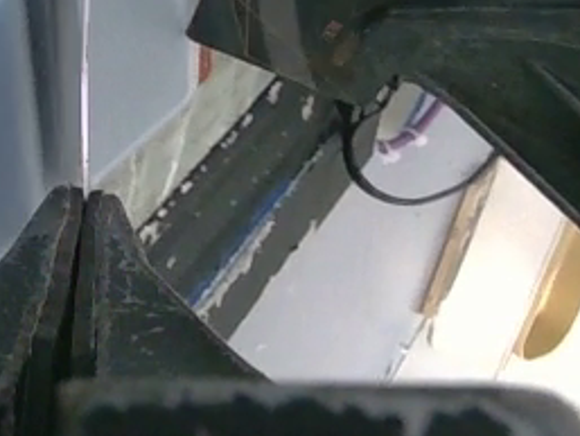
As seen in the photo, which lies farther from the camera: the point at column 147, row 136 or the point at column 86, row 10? The point at column 147, row 136 sits farther back.
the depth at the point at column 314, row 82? I'd estimate 23.8 cm.
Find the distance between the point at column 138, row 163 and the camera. Roughly 26.6 cm from the viewpoint.
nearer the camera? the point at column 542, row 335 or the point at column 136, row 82 That's the point at column 136, row 82.
